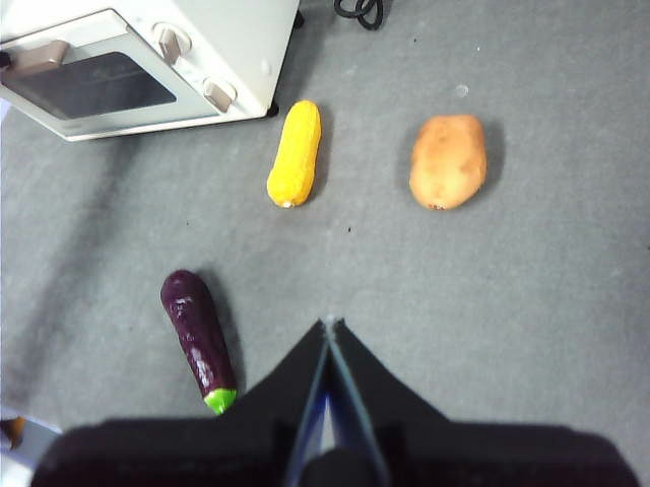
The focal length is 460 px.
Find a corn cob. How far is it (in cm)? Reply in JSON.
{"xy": [296, 152], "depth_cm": 47.5}
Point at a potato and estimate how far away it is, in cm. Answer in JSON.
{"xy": [447, 161], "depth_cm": 37.8}
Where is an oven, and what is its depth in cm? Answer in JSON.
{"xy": [143, 61], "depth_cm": 47.7}
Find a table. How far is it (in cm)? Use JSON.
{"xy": [528, 305], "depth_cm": 36.1}
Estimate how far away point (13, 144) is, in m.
0.807
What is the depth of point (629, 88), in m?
0.395
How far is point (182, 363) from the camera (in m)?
0.473
